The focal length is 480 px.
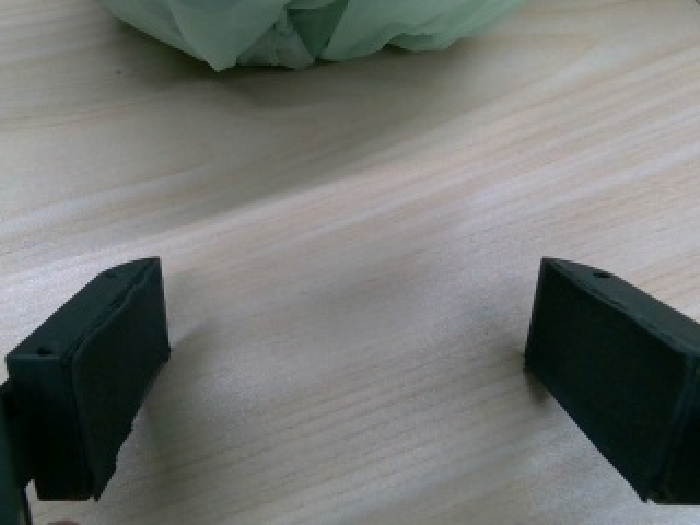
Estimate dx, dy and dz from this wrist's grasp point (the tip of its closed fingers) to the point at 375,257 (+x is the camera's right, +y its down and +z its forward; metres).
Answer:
(0.006, -0.008, 0.001)

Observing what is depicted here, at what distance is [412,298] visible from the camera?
11.0 cm

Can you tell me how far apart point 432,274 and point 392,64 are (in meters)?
0.07

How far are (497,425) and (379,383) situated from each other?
0.081ft

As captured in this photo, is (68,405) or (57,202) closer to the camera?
(68,405)

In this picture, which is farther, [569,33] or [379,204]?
[569,33]

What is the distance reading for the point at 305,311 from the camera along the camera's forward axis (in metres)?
0.11

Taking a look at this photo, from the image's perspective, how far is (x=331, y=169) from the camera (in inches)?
4.96

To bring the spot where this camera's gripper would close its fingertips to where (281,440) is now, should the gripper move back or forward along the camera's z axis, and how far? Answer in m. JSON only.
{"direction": "back", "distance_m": 0.020}

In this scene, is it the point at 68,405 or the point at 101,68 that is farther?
the point at 101,68

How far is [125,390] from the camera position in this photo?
2.77 inches

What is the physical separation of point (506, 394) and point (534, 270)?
0.104 feet

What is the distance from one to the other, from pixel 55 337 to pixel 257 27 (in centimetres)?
8.9

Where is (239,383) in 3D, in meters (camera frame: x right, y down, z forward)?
(-0.023, 0.025, 0.097)

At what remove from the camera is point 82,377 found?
59mm

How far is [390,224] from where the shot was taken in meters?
0.12

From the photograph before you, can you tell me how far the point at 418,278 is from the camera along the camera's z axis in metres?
0.11

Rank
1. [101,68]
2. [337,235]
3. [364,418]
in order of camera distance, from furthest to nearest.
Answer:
[101,68] > [337,235] > [364,418]

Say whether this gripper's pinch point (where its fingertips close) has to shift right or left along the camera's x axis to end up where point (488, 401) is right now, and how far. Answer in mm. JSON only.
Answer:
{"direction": "right", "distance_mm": 29}

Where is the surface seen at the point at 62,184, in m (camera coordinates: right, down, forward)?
(-0.076, -0.020, 0.117)

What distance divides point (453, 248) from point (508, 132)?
0.04 metres

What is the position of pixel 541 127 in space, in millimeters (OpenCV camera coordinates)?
(53, -38, 139)

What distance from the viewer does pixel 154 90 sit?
0.14 m

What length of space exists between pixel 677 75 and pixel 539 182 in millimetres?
66

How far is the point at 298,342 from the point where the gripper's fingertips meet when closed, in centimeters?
1.9

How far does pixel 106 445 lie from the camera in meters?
0.07

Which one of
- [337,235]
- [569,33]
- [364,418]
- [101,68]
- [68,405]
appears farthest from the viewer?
[569,33]
